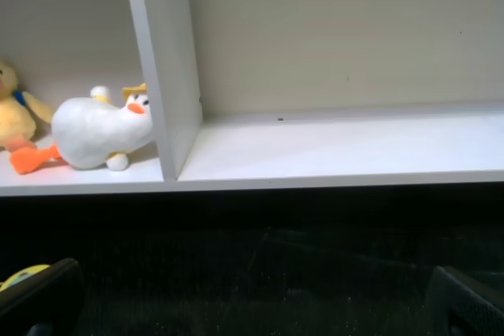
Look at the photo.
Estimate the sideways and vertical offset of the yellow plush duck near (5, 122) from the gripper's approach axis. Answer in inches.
The alignment correction needed for the yellow plush duck near (5, 122) in gripper coordinates is 11.9 in left and 2.7 in down.
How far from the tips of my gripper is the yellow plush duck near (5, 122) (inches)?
The yellow plush duck near (5, 122) sits 17.2 in from the gripper's fingertips.
